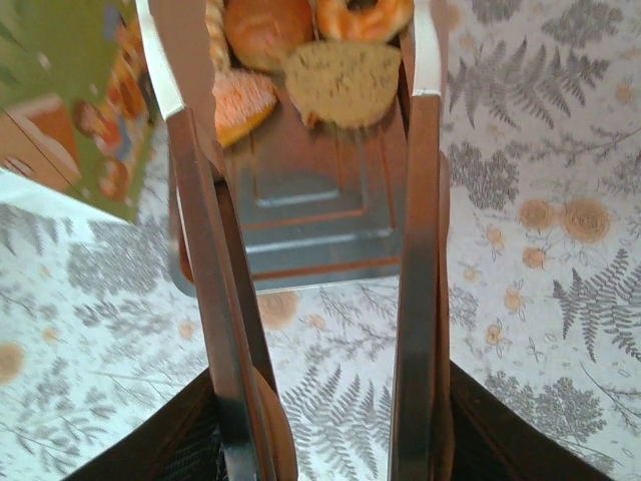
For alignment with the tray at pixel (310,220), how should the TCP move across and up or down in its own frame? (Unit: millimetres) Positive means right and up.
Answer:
[-14, -78]
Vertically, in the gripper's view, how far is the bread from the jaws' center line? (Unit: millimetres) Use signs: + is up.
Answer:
43
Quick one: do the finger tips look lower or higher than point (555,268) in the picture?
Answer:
Lower
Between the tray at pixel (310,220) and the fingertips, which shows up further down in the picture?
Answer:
The fingertips
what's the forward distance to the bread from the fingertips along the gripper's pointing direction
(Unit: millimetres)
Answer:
338
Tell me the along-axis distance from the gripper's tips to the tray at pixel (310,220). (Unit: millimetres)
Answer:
274
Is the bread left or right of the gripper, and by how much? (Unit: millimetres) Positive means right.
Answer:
16
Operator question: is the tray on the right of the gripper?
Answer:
No
